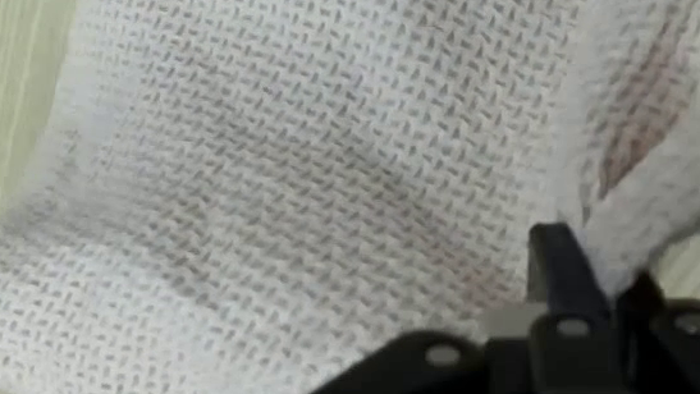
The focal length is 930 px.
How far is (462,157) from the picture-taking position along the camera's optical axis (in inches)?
9.22

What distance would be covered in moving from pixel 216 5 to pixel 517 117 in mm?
89

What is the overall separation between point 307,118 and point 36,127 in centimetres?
13.4

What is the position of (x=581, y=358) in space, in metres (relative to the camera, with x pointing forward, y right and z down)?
(0.114, 0.029, 0.020)

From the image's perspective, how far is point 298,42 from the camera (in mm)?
250

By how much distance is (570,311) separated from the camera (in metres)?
0.129

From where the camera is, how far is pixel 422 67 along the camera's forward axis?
236 mm

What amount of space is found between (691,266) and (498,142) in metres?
0.084

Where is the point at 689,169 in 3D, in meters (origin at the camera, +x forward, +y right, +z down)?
(0.150, 0.056, -0.005)

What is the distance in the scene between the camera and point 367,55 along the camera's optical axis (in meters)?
0.241

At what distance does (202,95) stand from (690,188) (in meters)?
0.150

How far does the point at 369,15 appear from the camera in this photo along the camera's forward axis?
24.0 cm

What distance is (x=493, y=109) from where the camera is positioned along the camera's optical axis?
233 millimetres

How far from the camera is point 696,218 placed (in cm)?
14.9

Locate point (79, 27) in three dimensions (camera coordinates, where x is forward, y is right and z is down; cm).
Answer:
(29.0, -8.2, -5.2)

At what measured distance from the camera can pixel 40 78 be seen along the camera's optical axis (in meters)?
0.328
